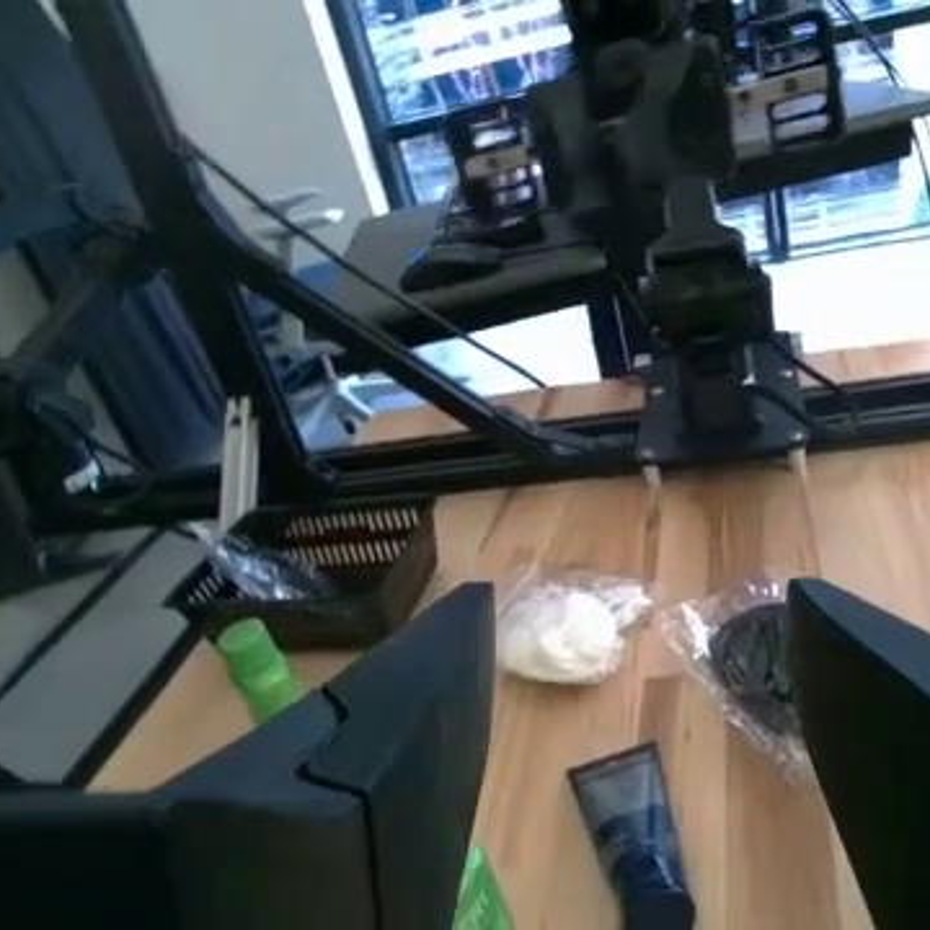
Query: gripper has to go left to reach the green bottle at 257,662? Yes or no?
Result: yes
Query: Determine if the end effector, advanced 20 centimeters along its pointing direction, would still be short of the green bottle at 257,662. Yes or no?
Result: yes
